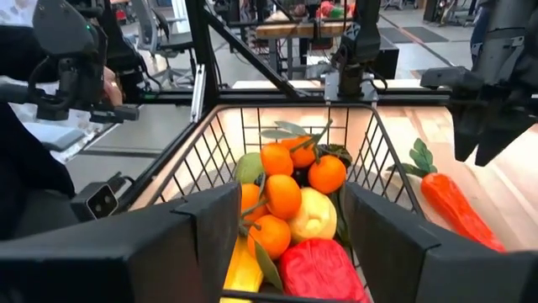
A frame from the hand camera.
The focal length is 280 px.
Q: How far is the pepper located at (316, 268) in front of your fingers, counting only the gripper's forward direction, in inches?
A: Around 3 in
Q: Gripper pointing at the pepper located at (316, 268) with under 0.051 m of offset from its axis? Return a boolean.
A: False
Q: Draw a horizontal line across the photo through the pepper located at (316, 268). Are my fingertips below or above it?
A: Above
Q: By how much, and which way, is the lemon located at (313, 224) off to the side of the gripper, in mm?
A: Right 33 mm
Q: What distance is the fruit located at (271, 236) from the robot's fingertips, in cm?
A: Around 15 cm
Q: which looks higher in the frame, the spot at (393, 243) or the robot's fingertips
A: The robot's fingertips
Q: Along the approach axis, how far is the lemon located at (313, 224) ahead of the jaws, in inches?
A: Around 5 in
